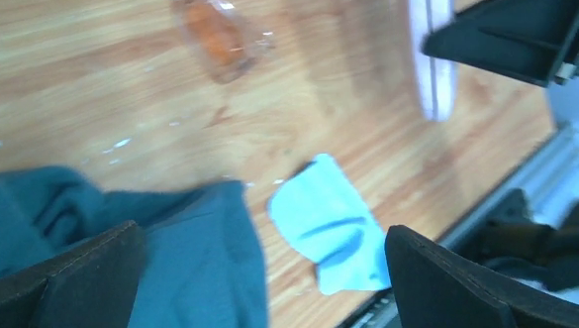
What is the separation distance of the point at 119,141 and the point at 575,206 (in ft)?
1.404

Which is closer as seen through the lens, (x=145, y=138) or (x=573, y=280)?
(x=145, y=138)

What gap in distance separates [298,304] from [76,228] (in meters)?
0.186

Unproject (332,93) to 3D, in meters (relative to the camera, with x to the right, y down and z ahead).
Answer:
(0.037, -0.062, 0.386)

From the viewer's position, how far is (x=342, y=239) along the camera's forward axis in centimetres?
36.9

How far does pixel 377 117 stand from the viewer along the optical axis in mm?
418

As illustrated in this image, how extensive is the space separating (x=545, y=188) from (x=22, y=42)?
2.106 ft

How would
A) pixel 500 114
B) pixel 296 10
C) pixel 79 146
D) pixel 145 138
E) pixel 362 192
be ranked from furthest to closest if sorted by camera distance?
pixel 500 114, pixel 362 192, pixel 296 10, pixel 145 138, pixel 79 146

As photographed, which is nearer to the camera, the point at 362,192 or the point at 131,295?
the point at 131,295

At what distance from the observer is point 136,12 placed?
0.933 feet

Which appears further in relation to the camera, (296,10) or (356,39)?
(356,39)

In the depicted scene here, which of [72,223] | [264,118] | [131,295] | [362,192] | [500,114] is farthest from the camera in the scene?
[500,114]

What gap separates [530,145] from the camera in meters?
0.596

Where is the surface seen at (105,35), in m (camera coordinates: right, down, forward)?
(-0.119, -0.083, 0.271)

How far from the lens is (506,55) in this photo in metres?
0.288

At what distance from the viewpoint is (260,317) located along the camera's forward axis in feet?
1.025

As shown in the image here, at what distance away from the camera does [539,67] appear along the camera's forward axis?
0.282m

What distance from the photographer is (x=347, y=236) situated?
0.371 metres

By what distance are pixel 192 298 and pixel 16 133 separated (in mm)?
144

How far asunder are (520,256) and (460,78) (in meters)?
0.206

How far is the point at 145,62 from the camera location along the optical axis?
0.938ft

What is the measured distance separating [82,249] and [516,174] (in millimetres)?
573

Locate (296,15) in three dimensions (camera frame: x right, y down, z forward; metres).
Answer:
(0.005, -0.126, 0.368)
